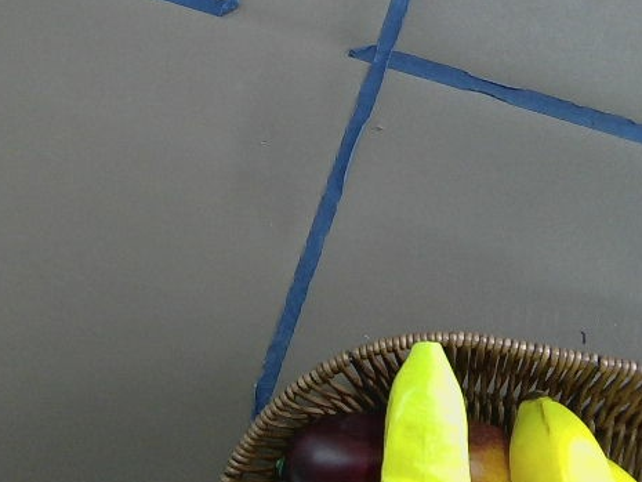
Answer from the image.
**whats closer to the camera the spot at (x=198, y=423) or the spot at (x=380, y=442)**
the spot at (x=380, y=442)

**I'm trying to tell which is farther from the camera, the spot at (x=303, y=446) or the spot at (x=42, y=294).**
the spot at (x=42, y=294)

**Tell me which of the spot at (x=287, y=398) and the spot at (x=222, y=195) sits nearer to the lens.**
the spot at (x=287, y=398)

